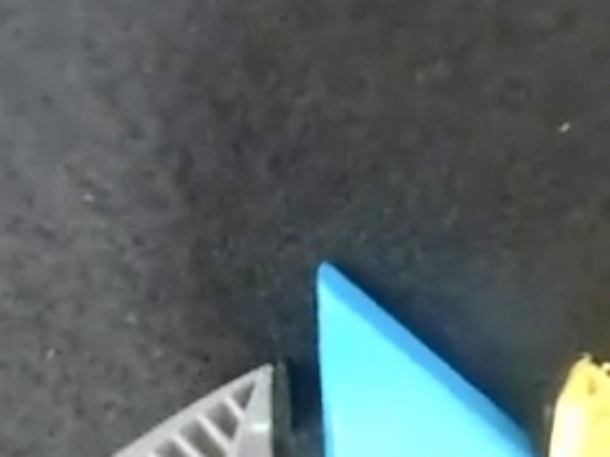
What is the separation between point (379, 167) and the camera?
73 mm

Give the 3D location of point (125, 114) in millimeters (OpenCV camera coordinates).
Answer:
(-13, -8, 73)

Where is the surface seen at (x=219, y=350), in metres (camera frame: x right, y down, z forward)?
(-0.007, 0.010, 0.079)

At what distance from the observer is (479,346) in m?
0.08

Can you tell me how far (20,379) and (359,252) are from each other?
30 mm

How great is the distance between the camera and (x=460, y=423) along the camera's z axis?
75 mm

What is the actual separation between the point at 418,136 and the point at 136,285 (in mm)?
25

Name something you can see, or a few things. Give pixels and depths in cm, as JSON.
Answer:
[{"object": "small blue triangle", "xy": [401, 442], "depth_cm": 7.6}]

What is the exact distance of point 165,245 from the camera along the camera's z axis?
7.6 cm

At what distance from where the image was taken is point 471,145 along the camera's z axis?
0.07m

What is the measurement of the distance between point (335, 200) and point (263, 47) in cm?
1.3

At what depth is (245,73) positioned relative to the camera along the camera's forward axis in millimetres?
71

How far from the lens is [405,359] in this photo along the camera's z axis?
74 millimetres

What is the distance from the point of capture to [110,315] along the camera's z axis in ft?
0.26
